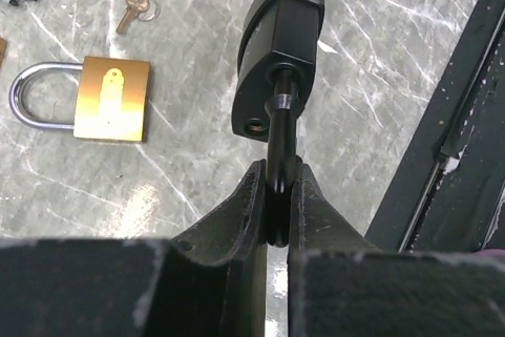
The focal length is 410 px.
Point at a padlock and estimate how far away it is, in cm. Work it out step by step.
Location: (110, 105)
Opposite edges: (10, 90), (146, 102)
Apparent size = √((146 - 10)² + (102 - 90)²) = 137 px
Real size ≈ 10.3 cm
Depth = focal length · real size / apparent size = 410 · 10.3 / 137 = 30.8 cm
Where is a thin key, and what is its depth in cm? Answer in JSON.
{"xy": [137, 1], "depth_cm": 35.5}
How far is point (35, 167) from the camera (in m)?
0.312
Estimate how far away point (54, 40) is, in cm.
33.5
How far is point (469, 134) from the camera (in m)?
0.401
